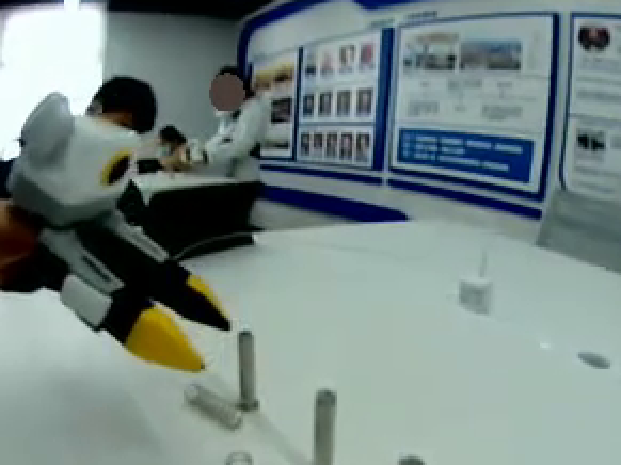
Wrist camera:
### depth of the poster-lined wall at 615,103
Around 5.7 feet.

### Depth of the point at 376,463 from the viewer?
Roughly 0.8 feet from the viewpoint.

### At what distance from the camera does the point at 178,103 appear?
About 15.5 feet from the camera.

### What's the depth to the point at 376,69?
The point at 376,69 sits about 10.3 feet away.

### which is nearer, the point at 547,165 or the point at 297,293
The point at 297,293 is nearer.

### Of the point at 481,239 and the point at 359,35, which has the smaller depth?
I'd say the point at 481,239.

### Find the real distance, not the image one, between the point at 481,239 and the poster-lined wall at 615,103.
Close to 4.7 feet.

